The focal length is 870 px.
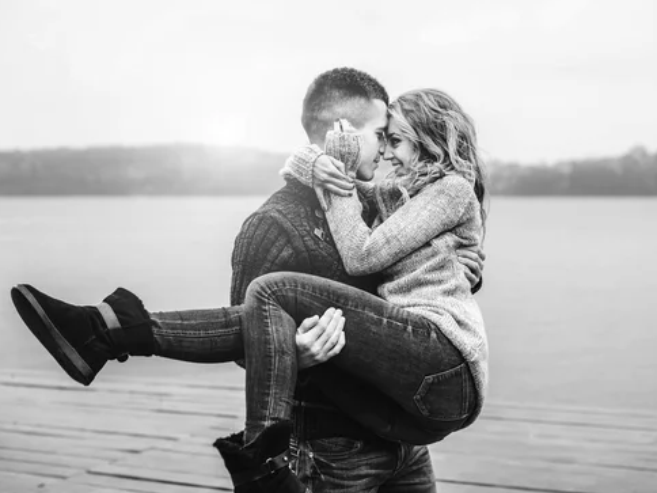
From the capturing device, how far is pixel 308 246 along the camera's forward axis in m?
1.84

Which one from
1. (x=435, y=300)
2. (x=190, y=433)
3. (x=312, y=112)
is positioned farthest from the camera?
(x=190, y=433)

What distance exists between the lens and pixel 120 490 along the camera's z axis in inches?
123

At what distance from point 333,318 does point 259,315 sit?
0.46 feet

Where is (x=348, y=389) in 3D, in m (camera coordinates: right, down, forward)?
(0.04, 0.29, 1.76)

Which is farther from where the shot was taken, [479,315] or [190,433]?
[190,433]

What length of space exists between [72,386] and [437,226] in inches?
145

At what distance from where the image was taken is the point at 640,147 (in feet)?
56.2

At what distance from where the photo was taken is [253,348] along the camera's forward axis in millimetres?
1538

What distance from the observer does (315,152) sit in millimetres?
1829

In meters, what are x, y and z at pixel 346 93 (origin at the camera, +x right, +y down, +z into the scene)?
(0.04, -0.36, 2.05)

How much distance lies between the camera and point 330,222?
5.88 feet

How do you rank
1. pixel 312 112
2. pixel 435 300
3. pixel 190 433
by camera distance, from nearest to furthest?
pixel 435 300 → pixel 312 112 → pixel 190 433

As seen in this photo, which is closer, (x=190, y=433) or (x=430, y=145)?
(x=430, y=145)

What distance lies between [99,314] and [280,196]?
0.53 meters

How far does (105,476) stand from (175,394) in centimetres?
142

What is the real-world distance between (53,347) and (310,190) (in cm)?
66

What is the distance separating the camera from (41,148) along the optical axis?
1530 cm

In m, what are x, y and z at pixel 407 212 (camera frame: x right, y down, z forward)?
(0.16, -0.07, 1.76)

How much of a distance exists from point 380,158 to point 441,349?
0.52m

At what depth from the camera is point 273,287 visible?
1.58 metres

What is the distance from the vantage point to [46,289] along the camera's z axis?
14468 millimetres

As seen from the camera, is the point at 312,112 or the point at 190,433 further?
the point at 190,433
